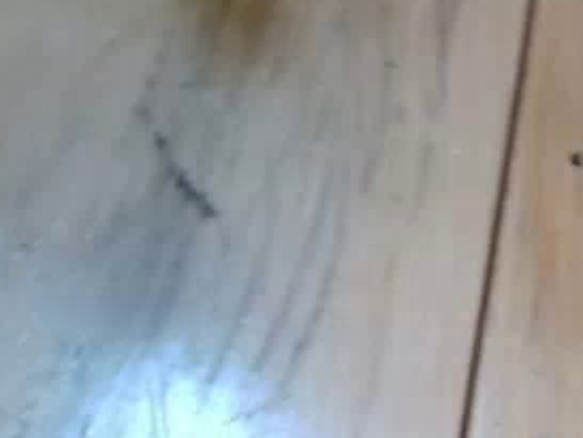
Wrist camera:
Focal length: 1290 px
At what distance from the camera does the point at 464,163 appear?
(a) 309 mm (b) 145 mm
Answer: a
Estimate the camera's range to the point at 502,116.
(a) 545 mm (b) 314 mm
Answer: b
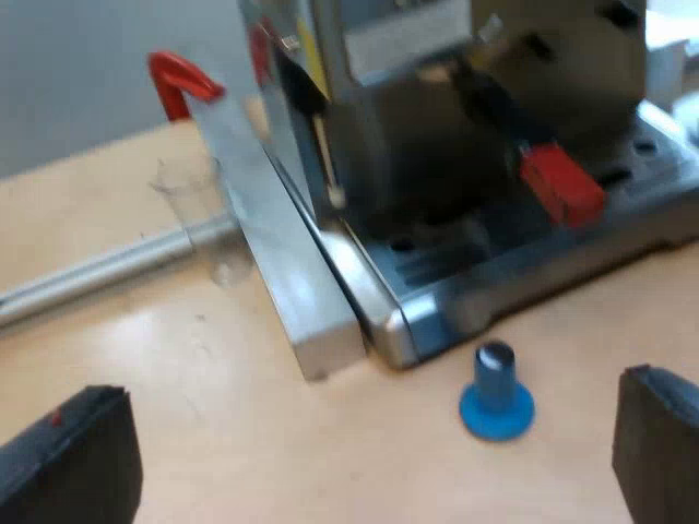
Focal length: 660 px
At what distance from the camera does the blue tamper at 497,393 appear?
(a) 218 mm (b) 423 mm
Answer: b
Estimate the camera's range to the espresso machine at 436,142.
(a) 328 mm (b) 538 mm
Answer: b
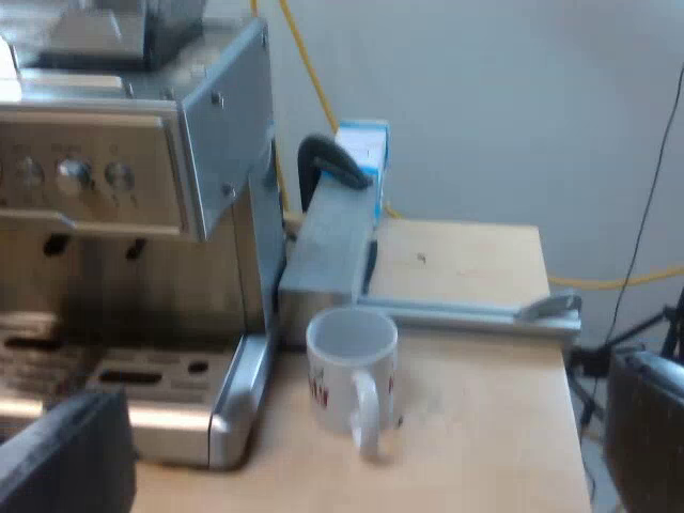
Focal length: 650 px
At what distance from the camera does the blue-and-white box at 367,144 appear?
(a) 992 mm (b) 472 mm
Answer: a
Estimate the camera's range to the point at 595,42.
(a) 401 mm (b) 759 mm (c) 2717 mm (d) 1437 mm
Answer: d
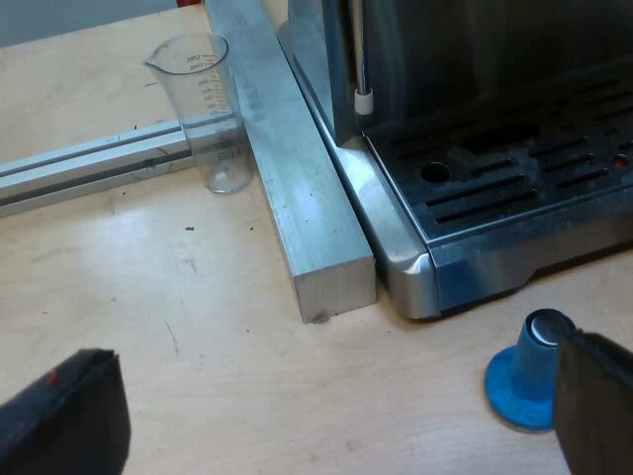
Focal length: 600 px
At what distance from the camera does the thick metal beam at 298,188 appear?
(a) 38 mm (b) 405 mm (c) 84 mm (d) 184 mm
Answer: b
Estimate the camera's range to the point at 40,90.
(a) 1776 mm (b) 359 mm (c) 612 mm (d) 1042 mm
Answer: c
